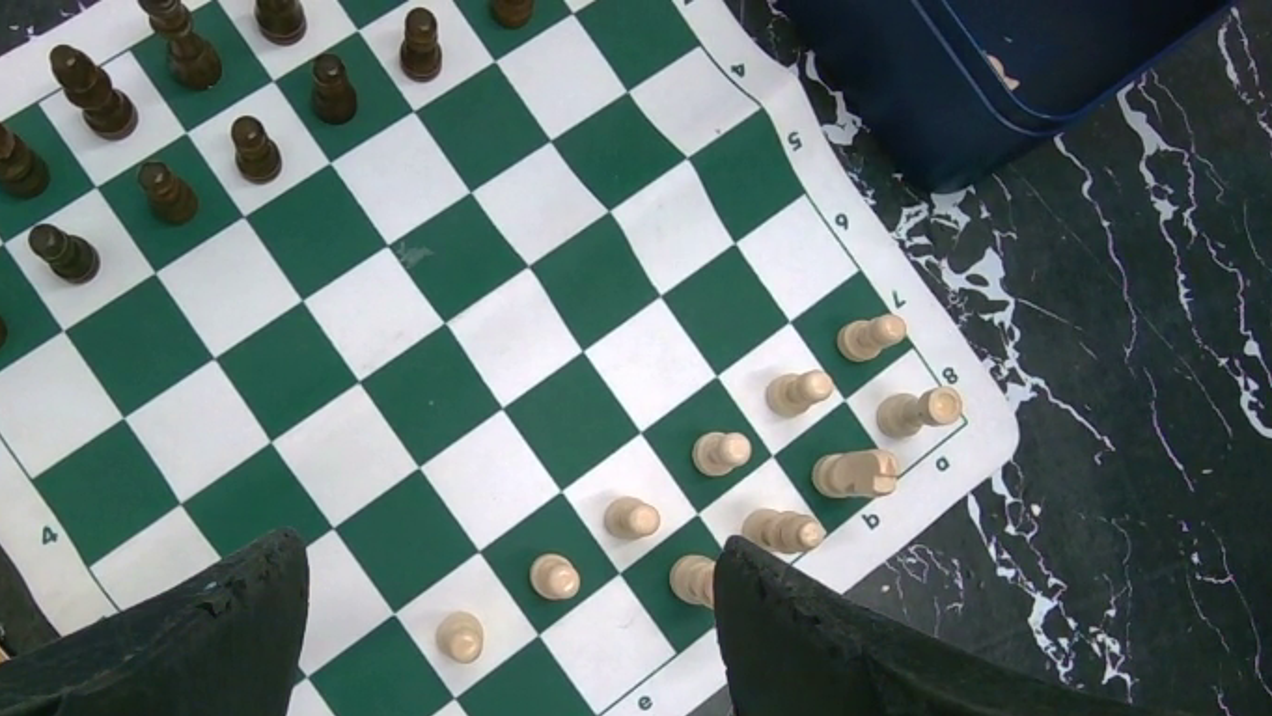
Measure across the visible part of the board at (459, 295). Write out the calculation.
Physical span ~ 33.5 cm
Opposite edges: (35, 600), (777, 67)
Span in pixels = sqrt((777 - 35)**2 + (600 - 67)**2) = 914 px
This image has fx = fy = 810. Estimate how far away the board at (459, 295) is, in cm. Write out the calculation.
Distance = focal length * physical span / span in pixels = 810 * 33.5 / 914 = 29.7 cm
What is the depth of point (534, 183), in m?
0.302
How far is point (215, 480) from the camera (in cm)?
28.0
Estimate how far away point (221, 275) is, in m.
0.286
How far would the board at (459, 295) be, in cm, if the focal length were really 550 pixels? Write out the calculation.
Distance = focal length * physical span / span in pixels = 550 * 33.5 / 914 = 20.2 cm
